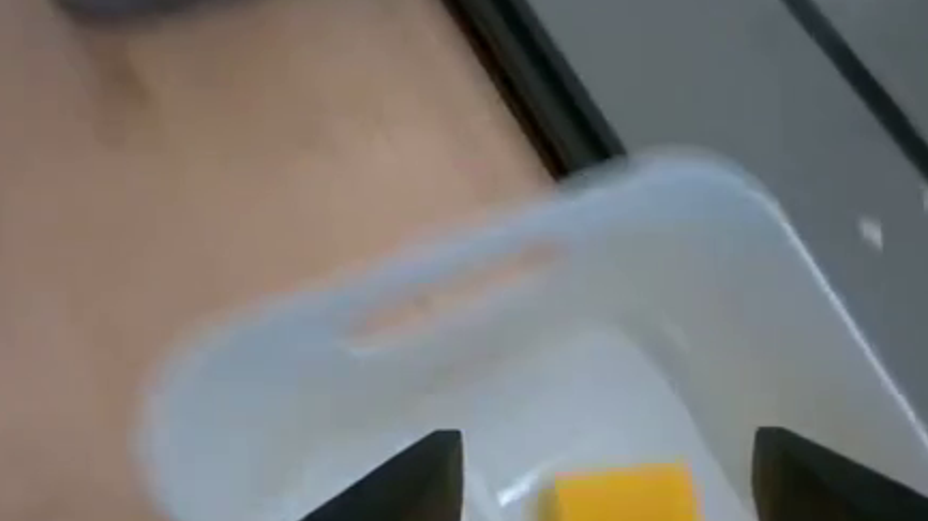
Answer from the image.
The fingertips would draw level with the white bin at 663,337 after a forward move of 107 millimeters.
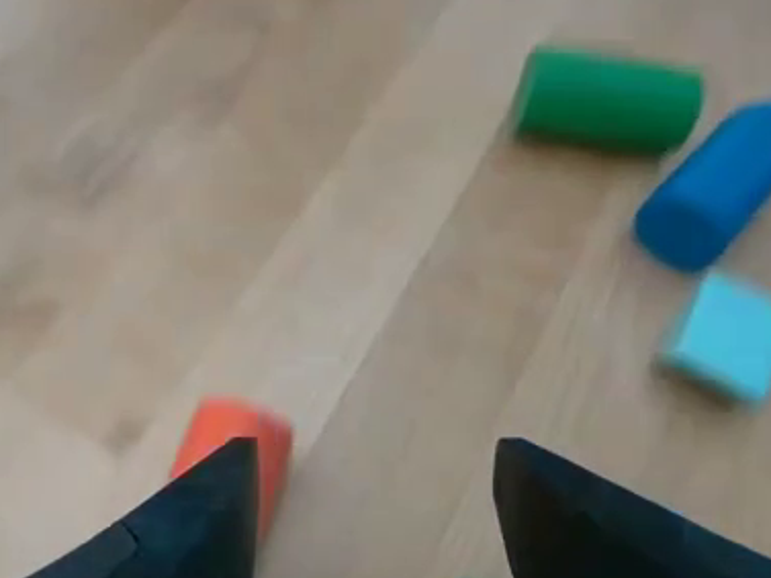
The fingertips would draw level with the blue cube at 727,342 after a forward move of 100 millimeters.
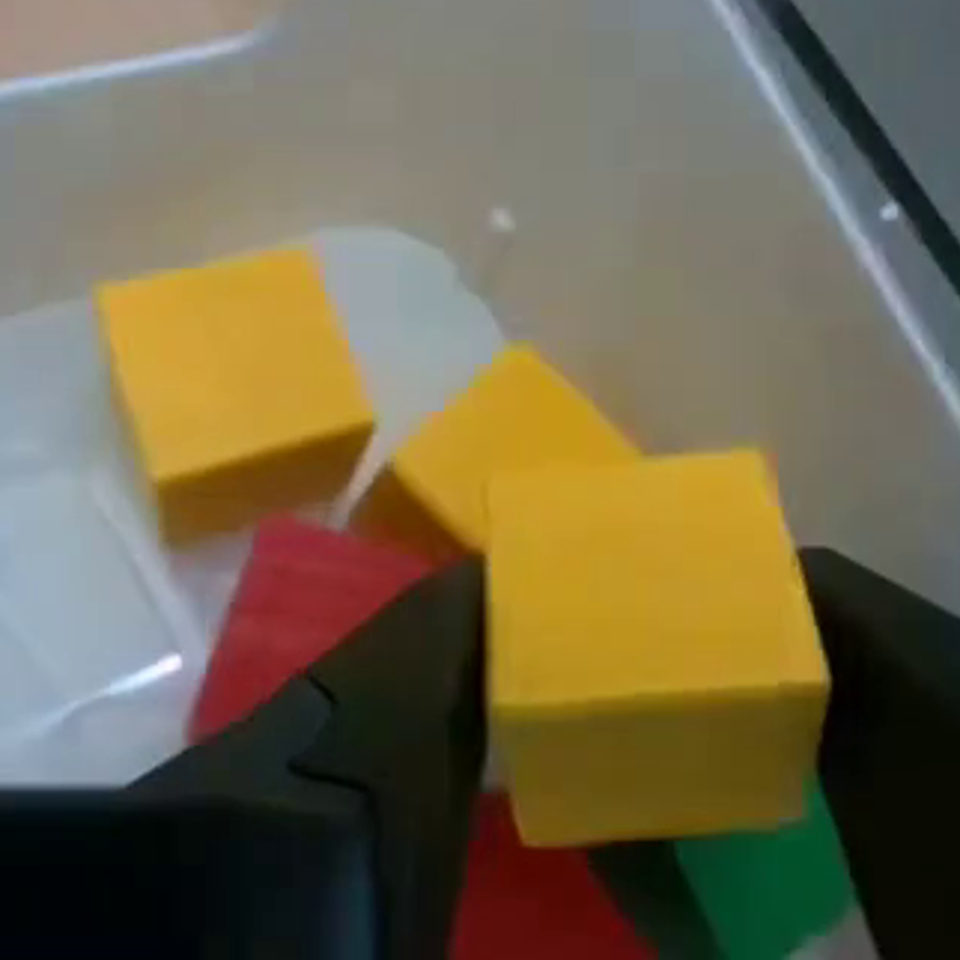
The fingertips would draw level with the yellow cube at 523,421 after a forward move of 36 millimeters.
